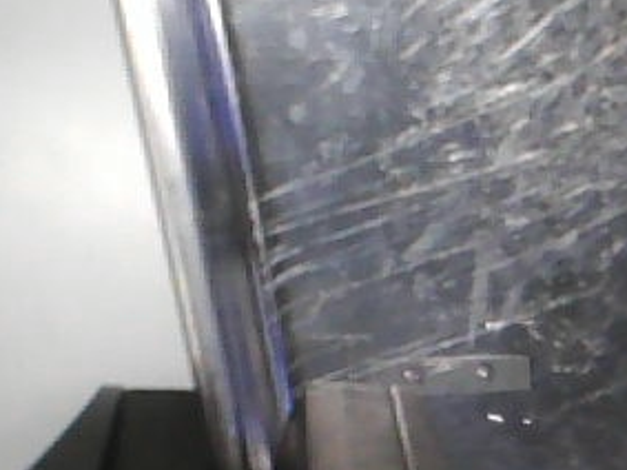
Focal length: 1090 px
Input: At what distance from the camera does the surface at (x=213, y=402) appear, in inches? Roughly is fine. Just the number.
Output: 5
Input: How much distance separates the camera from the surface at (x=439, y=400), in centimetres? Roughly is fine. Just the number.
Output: 16
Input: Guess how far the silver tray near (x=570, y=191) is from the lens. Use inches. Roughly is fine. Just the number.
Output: 6
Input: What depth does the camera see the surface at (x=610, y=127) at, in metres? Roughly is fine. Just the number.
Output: 0.16
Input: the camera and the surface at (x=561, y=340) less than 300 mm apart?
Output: Yes
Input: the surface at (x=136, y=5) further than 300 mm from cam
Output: No
